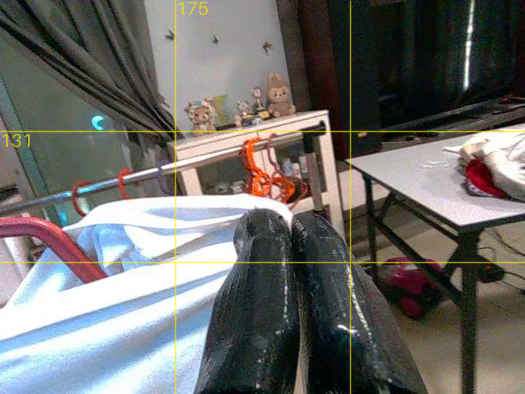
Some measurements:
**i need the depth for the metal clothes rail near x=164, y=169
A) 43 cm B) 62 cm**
B) 62 cm

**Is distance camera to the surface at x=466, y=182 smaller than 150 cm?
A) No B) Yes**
B) Yes

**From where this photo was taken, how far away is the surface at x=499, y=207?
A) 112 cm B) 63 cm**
B) 63 cm

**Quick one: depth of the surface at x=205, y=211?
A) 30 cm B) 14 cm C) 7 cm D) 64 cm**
B) 14 cm

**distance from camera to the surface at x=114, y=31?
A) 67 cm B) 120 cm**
B) 120 cm

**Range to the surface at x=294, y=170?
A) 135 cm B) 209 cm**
A) 135 cm

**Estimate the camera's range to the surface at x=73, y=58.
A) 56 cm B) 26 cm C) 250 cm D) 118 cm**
D) 118 cm

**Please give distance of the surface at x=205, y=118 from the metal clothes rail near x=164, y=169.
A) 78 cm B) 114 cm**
A) 78 cm

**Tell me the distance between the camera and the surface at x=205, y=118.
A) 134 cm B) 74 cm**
A) 134 cm

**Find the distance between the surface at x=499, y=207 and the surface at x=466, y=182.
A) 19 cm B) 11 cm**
B) 11 cm

